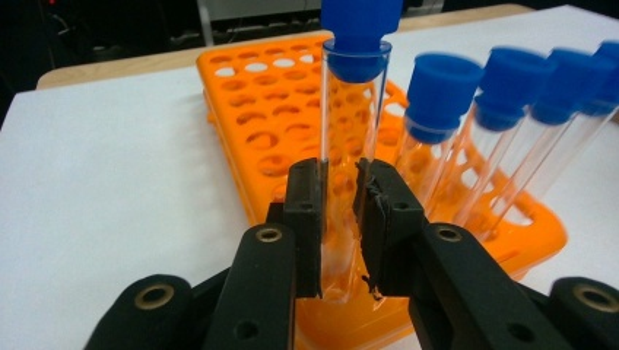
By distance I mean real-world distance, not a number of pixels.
Q1. How far is the spot at (x=390, y=161) away from the spot at (x=216, y=210)? Round it. Answer in a sentence.
A1. The segment joining the spot at (x=390, y=161) and the spot at (x=216, y=210) has a length of 4 in.

Q2. What's the camera's distance to the spot at (x=390, y=161)? Round it. Answer in a sentence.
A2. The distance between the lens and the spot at (x=390, y=161) is 6 in.

Q3. Between the spot at (x=216, y=210) and the spot at (x=165, y=271), which is at greater depth? Answer in a sentence.
A3. Of the spot at (x=216, y=210) and the spot at (x=165, y=271), the one with the larger depth is the spot at (x=216, y=210).

Q4. From the camera, how far is the spot at (x=434, y=98)? Round it. Answer in a sentence.
A4. The estimated depth of the spot at (x=434, y=98) from the camera is 3 in.

Q5. what depth is the spot at (x=581, y=104) at
Round it. Answer in a sentence.
A5. In this image, the depth of the spot at (x=581, y=104) is roughly 4 in.

Q6. Could you estimate how far the spot at (x=514, y=126) is from the camera? Round it. Answer in a sentence.
A6. The spot at (x=514, y=126) appears at a camera distance of 3 in.

